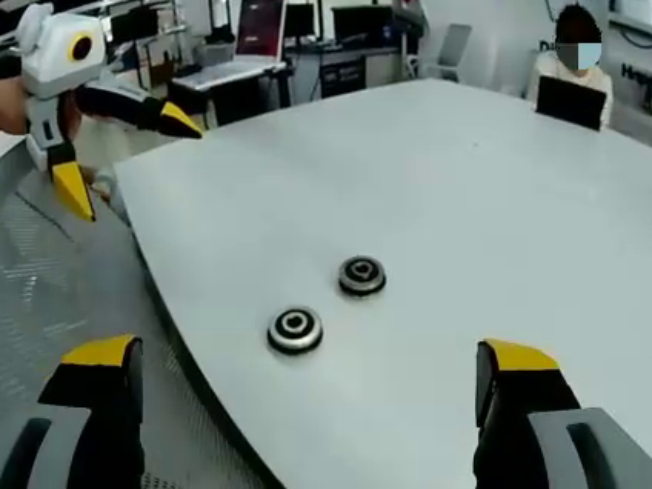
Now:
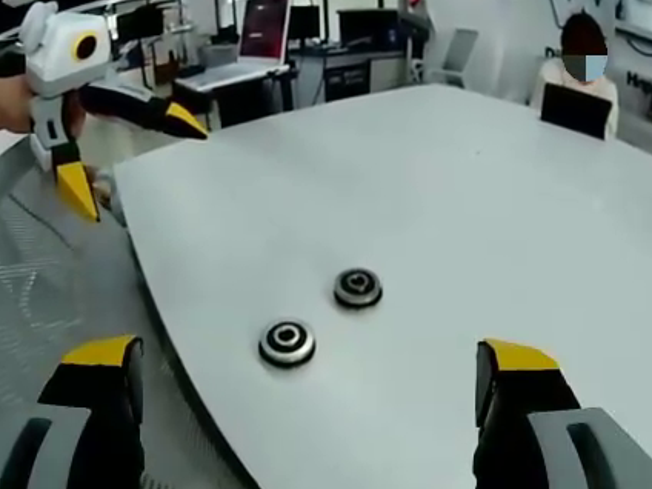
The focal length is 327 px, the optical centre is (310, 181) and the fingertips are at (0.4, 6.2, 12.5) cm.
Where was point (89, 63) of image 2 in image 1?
[85, 64]
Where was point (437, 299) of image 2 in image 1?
[439, 286]
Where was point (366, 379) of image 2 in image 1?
[373, 364]
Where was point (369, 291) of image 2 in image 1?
[373, 278]
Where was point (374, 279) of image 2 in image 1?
[378, 266]
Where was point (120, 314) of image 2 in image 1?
[125, 311]
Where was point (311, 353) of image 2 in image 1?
[318, 339]
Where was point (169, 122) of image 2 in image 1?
[165, 121]
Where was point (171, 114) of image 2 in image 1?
[166, 114]
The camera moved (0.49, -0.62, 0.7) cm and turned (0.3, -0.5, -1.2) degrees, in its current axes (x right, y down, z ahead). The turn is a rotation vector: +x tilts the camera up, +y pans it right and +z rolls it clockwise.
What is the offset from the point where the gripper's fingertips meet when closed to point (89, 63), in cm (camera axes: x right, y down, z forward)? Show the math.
In image 1: (85, 64)
Lens distortion: too large to triangulate
Estimated depth ≈ 22.0 cm
Right of the camera ≈ -18.9 cm
Down from the camera ≈ -10.1 cm
Offset = (right, down, depth) - fingertips = (-18.9, -10.1, 22.0) - (0.4, 6.2, 12.5) = (-19.3, -16.3, 9.5) cm
Would closing now pinch that exact spot? no
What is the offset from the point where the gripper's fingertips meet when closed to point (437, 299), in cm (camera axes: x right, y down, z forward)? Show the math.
In image 1: (439, 286)
Lens distortion: too large to triangulate
Estimated depth ≈ 27.8 cm
Right of the camera ≈ 12.0 cm
Down from the camera ≈ 11.1 cm
Offset = (right, down, depth) - fingertips = (12.0, 11.1, 27.8) - (0.4, 6.2, 12.5) = (11.6, 4.9, 15.3) cm
Would closing now pinch that exact spot? no
